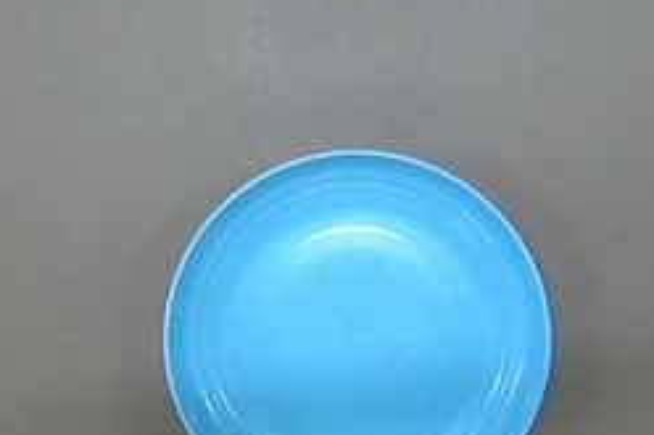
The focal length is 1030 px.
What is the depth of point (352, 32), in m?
0.53
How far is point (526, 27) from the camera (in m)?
0.52
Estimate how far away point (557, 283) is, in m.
0.54
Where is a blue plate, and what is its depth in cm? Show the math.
Pixel: (357, 344)
Edges: (186, 426), (528, 255)
Span in the image = √((528 − 186)² + (426 − 255)²) = 382 px
Actual span ≈ 19.7 cm
Distance from the camera = focal length × actual span / span in the image = 1030 × 19.7 / 382 = 53.1 cm
